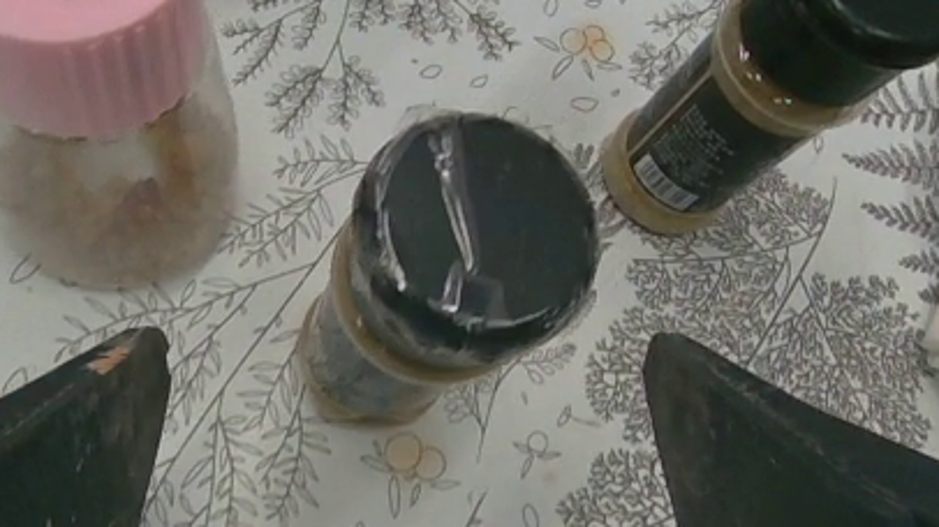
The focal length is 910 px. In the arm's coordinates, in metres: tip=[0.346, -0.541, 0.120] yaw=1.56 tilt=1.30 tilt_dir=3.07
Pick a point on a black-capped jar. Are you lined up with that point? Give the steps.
Black-capped jar: at (466, 248)
Going straight down, the gripper lands at: (406, 353)
Gap right in the image: about 0.006 m
Gap up in the image: about 0.013 m
Image right, in the arm's axes = (cos(yaw), sin(yaw)) = (cos(1.56), sin(1.56)) = (0.011, 1.000)
Image up, in the arm's axes = (-sin(yaw), cos(yaw)) = (-1.000, 0.011)
Move = gap right * image right + gap up * image up = 0.006 * (0.011, 1.000) + 0.013 * (-1.000, 0.011) = (-0.013, 0.006) m
New position = tip + move = (0.346, -0.541) + (-0.013, 0.006) = (0.333, -0.535) m
Length of the move = sqrt((-0.013)^2 + 0.006^2) = 0.014 m
Lined up (within 0.02 m)? 0.014 < 0.02, so yes
